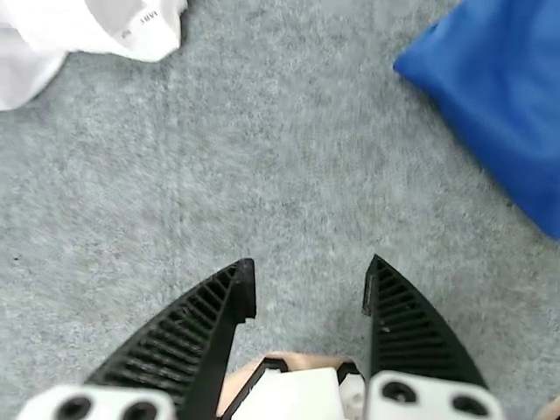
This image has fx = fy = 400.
**At what distance from the camera does the spot at pixel (70, 146) appear? Give it in millimeters. Number only.**
245

**Estimate how far from the lens the spot at pixel (185, 234) is. Give it in millimeters. Number only.**
253

**In three-dimensional space, how far apart are the spot at pixel (70, 146) and the spot at pixel (29, 40)? Give it in millimeters. Number only.**
64

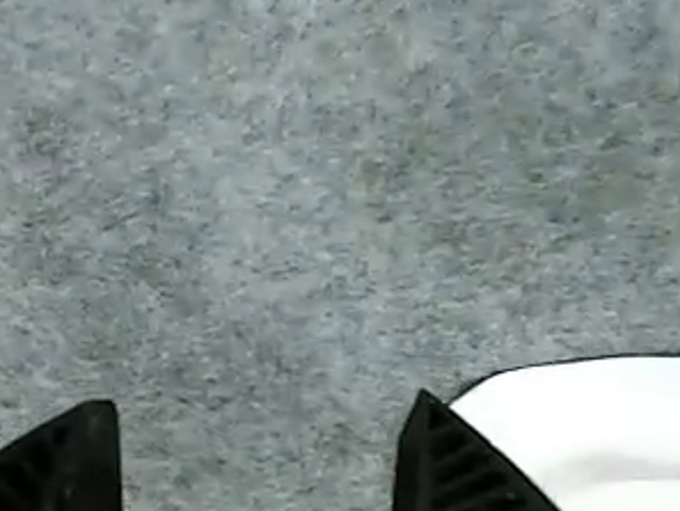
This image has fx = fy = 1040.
**At what distance from the camera does the spot at pixel (676, 372) appear? Give it in millimeters. Number only.**
205

**Estimate how far from the lens the spot at pixel (14, 88) is. Give it in millimeters. Number only.**
163

**In three-dimensional space, how far apart are the spot at pixel (161, 376) and the spot at pixel (516, 363)? Give it in millimeters. Number only.**
67

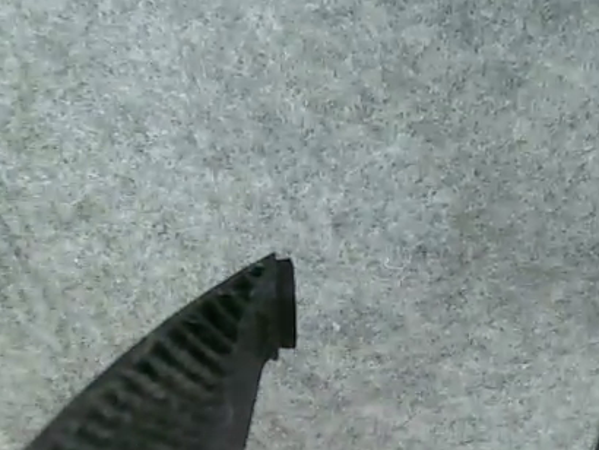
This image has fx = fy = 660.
**At what distance from the camera does the spot at pixel (72, 143) appear? Give it in millimeters. Number only.**
189

**Estimate how far from the lens the spot at pixel (531, 377) is. Give it in millimeters. Number only.**
210

**In three-dimensional space, how far apart are the spot at pixel (72, 143) and the spot at pixel (531, 377)? Give it in millimeters. Number only.**
156

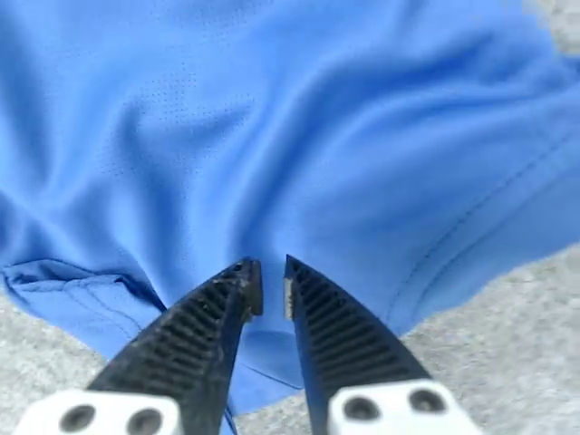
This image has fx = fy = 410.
**At what distance from the camera does the spot at pixel (452, 379) appear? Give it in millimeters. Number only.**
184

**Estimate how far from the lens the spot at pixel (521, 31) is. Give it in millimeters. Number only.**
109

**In three-dimensional space, how far apart are the spot at pixel (521, 31) and the spot at pixel (475, 122)? Give it in millimeters. Number only.**
25

